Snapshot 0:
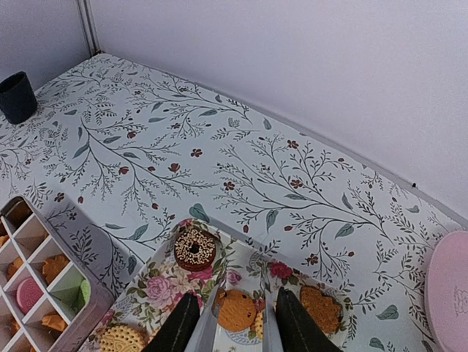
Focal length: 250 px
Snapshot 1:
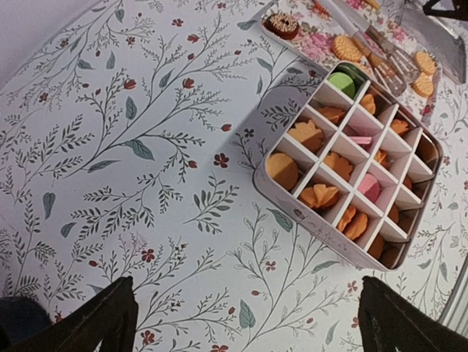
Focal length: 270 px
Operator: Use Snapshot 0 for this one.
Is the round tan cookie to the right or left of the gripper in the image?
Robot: Left.
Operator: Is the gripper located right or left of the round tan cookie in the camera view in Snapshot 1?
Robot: Left.
